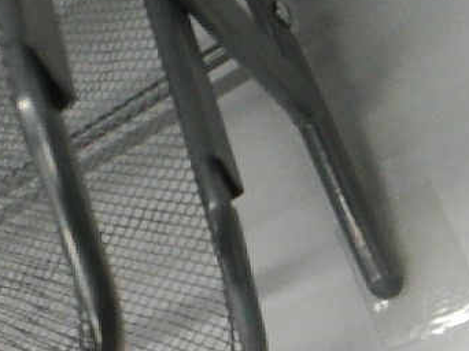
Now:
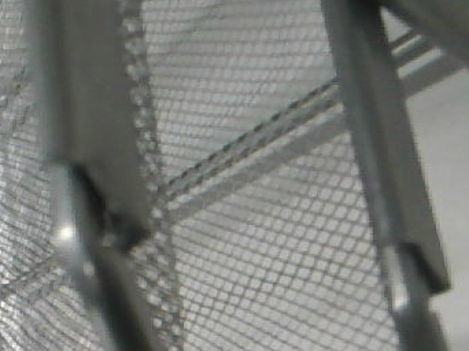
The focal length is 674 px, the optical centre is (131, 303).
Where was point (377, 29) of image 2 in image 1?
[189, 31]
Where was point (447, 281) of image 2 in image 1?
[241, 187]
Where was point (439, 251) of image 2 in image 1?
[235, 167]
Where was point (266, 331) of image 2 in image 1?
hidden
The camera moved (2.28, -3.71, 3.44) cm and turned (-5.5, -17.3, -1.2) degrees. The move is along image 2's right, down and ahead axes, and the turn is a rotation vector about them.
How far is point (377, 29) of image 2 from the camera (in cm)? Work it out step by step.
Same point in image 1: (189, 31)
Lens distortion: small
Without the rotation = (189, 31) rotated by (5.5, 17.3, 1.2) degrees = (422, -70)
Parallax in y = -70 − 29 = -99 px
Pixels from centre = -70 − 303 = -373 px
Depth = (focal length × move down − pixels from centre × move ahead) / parallax = (674 × (-3.71) − (-373) × 3.44) / (-99) = (-2500.54 − (-1283.12)) / (-99) = -1217.42 / (-99) = 12.3 cm
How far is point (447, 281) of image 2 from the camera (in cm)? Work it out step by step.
Same point in image 1: (241, 187)
Lens distortion: small
Without the rotation = (241, 187) rotated by (5.5, 17.3, 1.2) degrees = (477, 107)
Parallax in y = 107 − 281 = -174 px
Pixels from centre = 107 − 303 = -196 px
Depth = (focal length × move down − pixels from centre × move ahead) / parallax = (674 × (-3.71) − (-196) × 3.44) / (-174) = (-2500.54 − (-674.24)) / (-174) = -1826.3 / (-174) = 10.5 cm
